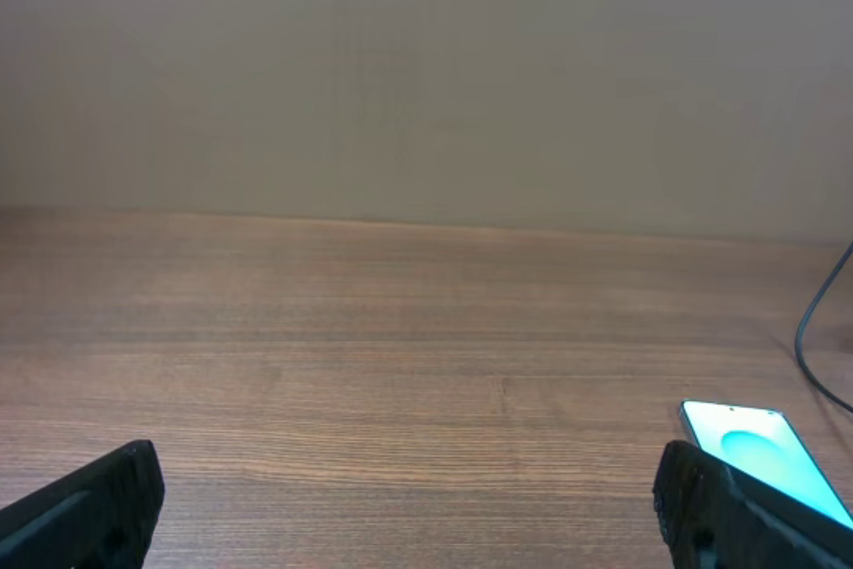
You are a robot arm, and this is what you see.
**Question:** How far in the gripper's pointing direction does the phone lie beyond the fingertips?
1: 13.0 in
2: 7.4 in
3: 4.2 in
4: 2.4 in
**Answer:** 2: 7.4 in

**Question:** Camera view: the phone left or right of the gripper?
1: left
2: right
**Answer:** 2: right

